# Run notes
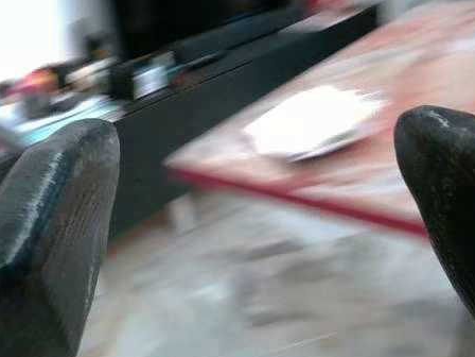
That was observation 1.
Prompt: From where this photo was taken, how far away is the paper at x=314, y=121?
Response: 0.363 m

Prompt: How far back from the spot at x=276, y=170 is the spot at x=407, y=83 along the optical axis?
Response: 0.117 m

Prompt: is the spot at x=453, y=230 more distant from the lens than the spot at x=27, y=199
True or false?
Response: true

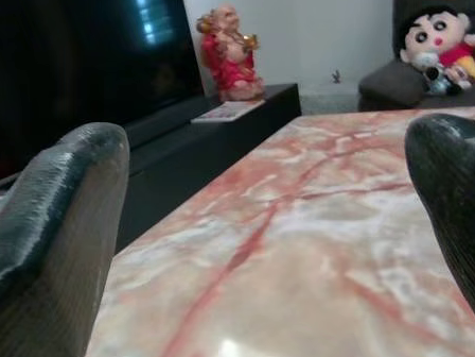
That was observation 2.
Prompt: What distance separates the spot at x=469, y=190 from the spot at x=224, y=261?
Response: 0.366 m

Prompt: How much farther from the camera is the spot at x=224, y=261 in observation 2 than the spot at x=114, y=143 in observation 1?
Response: 0.339 m

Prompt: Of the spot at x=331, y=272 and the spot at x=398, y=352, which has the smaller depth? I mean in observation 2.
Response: the spot at x=398, y=352

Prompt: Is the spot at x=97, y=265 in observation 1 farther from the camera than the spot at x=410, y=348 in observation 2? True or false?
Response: false

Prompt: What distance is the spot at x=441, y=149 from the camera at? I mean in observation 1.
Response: 0.081 m

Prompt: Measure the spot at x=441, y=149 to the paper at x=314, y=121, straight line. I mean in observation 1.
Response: 0.287 m

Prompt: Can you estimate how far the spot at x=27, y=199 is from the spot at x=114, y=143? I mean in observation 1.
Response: 0.033 m

